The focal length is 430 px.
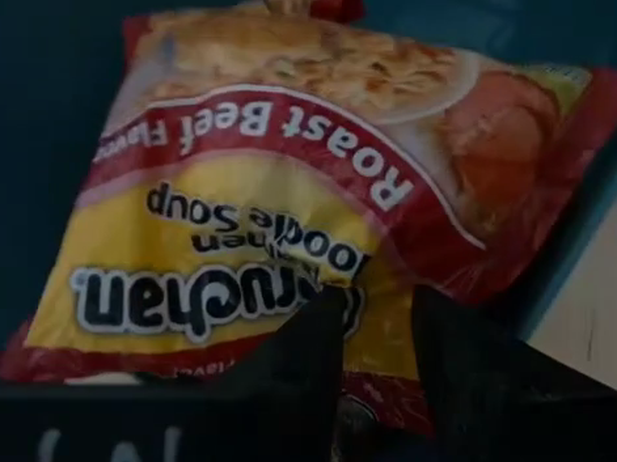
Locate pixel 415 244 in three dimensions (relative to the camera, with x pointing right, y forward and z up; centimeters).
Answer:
(2.6, 10.1, -0.3)

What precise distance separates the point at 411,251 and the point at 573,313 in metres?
0.105

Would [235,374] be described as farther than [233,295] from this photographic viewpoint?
No

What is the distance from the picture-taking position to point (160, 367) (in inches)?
3.99

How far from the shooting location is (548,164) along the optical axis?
4.00 inches

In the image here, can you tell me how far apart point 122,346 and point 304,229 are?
5.0cm

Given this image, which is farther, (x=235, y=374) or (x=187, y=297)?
(x=187, y=297)

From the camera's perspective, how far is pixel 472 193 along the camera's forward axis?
0.100 meters

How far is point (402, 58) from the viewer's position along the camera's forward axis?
10.3cm

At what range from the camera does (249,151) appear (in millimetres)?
104

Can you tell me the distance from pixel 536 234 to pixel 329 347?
6.4cm

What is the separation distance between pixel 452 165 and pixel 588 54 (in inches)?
4.89

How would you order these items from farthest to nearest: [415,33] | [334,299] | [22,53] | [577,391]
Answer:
[415,33], [22,53], [334,299], [577,391]

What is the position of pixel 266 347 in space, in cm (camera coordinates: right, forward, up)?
(-0.7, 7.2, -2.0)

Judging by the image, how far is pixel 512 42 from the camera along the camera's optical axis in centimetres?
18.1

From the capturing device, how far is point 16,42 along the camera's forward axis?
0.469 ft

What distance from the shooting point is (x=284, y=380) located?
0.201 ft

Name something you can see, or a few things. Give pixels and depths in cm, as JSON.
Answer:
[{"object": "red-and-yellow noodle packet", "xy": [262, 191], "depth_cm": 10.2}]
